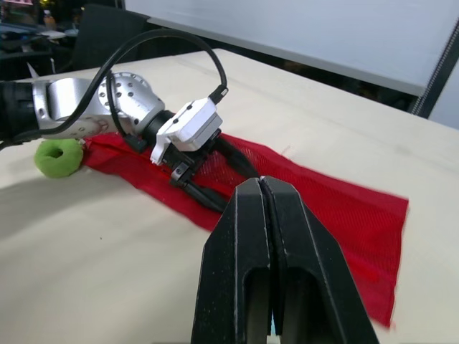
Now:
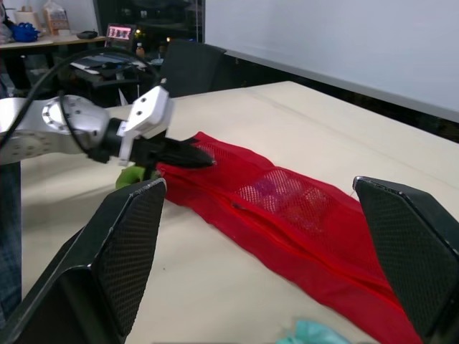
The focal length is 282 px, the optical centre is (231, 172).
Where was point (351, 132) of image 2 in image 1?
[279, 94]
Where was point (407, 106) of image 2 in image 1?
[329, 70]
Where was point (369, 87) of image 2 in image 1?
[295, 53]
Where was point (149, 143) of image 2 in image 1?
moved
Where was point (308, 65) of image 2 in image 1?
[237, 32]
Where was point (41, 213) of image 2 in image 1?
out of view
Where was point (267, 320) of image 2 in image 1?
hidden
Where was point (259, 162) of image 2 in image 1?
hidden
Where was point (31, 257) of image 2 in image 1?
out of view
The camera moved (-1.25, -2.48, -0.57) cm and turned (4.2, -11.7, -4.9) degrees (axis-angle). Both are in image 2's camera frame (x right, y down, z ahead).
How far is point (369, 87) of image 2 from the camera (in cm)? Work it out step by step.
Same point in image 1: (295, 53)
Lens distortion: small
With the camera's turn undone = (295, 53) rotated by (-4.2, 11.7, 4.9) degrees = (366, 78)
Shift in y = 78 - 87 = -9 px, too small to triangulate
Depth ≈ 78.7 cm
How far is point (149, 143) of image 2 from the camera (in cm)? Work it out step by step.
Same point in image 1: it moved, so can't triangulate
Depth ≈ 32.6 cm
